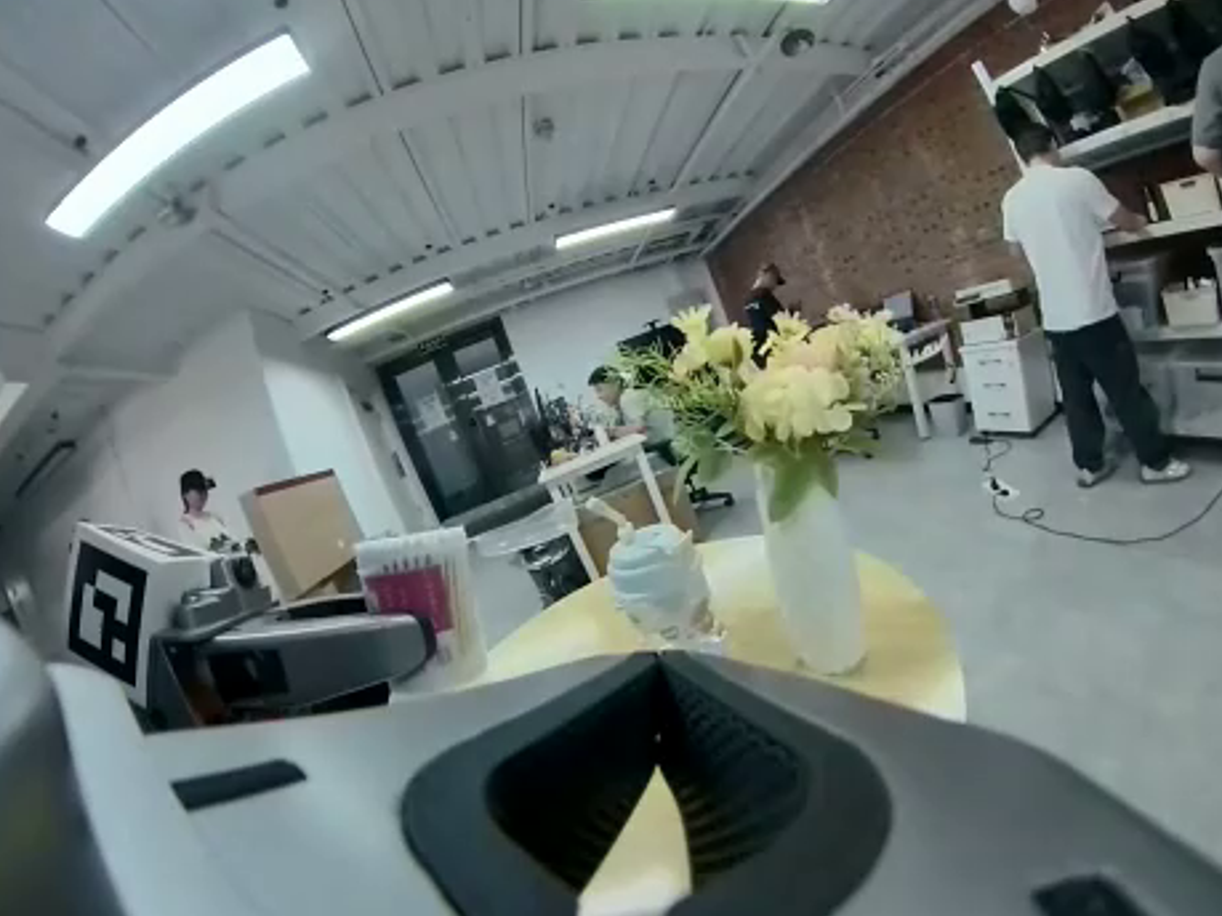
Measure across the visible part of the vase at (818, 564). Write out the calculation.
Physical size ≈ 6.7 cm
Endpoints: (770, 574), (853, 557)
Size in pixels = sqrt((853 - 770)^2 + (574 - 557)^2) = 85 px
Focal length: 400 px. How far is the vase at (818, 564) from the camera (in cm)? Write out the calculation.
Depth = focal length * physical size / size in pixels = 400 * 6.7 / 85 = 31.5 cm
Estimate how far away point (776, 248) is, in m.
4.111
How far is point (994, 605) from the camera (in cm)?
107.1
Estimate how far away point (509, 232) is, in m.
3.417
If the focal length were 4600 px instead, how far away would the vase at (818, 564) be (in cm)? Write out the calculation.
Depth = focal length * physical size / size in pixels = 4600 * 6.7 / 85 = 362.6 cm
